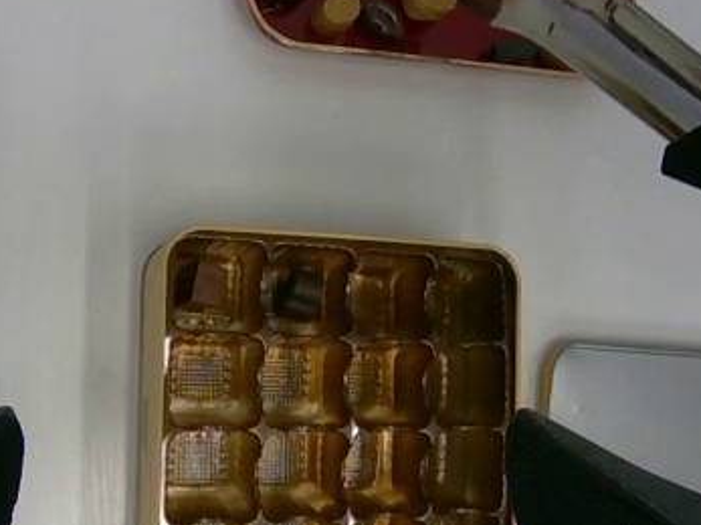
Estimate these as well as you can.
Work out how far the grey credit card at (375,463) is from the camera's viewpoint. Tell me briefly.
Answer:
There isn't a grey credit card in this view.
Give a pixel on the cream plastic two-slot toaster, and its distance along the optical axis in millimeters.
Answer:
The camera can't see the cream plastic two-slot toaster from here.
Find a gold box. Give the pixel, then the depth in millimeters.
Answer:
(154,451), 340 mm
